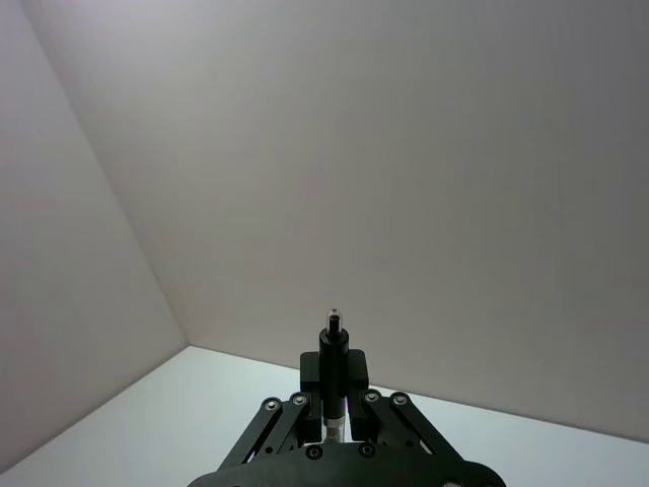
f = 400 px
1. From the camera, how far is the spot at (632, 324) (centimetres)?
34.7
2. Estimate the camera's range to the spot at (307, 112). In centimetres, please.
44.1
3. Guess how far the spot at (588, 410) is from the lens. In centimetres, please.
40.7
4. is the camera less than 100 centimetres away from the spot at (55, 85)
Yes.
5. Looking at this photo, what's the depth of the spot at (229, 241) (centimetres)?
62.4
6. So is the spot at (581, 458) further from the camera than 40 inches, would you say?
No.
